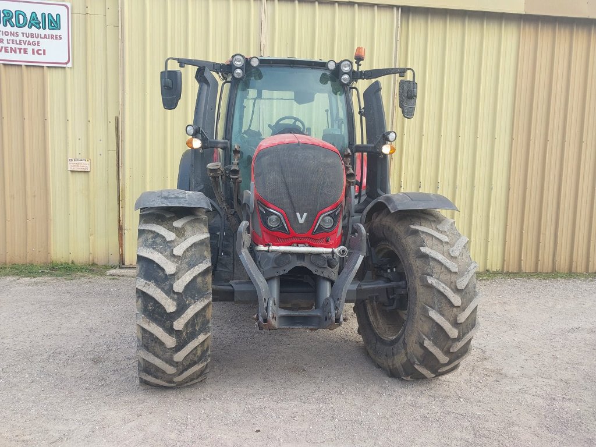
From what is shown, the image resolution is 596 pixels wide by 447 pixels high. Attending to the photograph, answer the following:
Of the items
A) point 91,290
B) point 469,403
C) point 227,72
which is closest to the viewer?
point 469,403

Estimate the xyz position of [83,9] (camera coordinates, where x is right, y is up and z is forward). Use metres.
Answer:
(-3.08, 3.07, 7.52)

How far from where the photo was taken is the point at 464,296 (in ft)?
11.8

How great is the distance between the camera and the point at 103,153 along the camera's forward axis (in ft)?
25.3

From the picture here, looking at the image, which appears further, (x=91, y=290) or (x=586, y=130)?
(x=586, y=130)

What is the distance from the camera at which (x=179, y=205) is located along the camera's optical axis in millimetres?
3484

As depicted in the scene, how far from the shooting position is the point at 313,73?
452cm

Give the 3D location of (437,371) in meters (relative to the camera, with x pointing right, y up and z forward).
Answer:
(0.99, -1.05, 3.71)

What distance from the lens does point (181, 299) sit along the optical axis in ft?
10.9

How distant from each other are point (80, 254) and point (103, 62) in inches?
112

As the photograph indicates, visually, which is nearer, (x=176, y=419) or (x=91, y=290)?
(x=176, y=419)

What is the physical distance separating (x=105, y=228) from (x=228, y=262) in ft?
14.0

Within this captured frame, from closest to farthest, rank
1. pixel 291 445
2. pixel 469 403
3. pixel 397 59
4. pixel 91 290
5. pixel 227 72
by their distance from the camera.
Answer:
pixel 291 445 → pixel 469 403 → pixel 227 72 → pixel 91 290 → pixel 397 59

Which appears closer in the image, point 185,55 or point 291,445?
point 291,445

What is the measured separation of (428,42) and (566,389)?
5.66 meters

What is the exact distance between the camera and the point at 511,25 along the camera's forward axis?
7.98m

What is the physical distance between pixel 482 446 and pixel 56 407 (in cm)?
265

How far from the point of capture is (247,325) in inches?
209

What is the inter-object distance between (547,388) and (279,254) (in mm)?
2238

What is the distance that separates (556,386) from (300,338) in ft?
6.94

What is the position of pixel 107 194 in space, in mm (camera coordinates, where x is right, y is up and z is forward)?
(-2825, 428, 7793)

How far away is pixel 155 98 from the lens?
7.64 meters

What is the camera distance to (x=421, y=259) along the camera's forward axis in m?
3.66
